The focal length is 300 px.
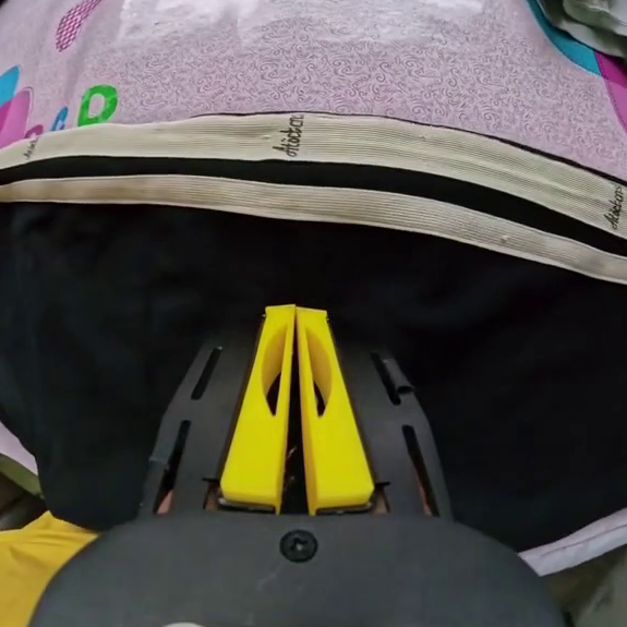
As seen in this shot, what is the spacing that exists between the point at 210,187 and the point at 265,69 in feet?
0.292

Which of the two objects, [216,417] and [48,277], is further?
[48,277]

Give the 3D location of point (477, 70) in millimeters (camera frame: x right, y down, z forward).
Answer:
(105, -149, 139)

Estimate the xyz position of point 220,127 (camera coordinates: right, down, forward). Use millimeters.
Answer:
(-49, -101, 142)

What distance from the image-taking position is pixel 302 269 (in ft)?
0.497

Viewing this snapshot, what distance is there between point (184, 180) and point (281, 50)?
0.106 m

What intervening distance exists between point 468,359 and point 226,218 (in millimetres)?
147

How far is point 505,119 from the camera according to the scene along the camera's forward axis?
0.466 ft

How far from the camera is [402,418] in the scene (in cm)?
7.6

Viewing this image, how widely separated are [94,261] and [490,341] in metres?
0.238

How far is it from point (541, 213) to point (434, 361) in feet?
0.320

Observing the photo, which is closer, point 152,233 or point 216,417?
point 216,417

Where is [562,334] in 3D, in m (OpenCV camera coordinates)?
(0.141, 0.012, 0.140)

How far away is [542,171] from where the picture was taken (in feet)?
0.424

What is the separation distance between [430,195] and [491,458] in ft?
0.503

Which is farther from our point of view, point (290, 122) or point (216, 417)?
point (290, 122)

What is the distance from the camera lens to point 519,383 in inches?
5.84

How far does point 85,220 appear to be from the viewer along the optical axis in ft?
0.517

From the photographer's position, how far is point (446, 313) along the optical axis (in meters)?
0.145

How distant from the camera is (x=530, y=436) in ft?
0.494

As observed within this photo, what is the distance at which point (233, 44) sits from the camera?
149 millimetres
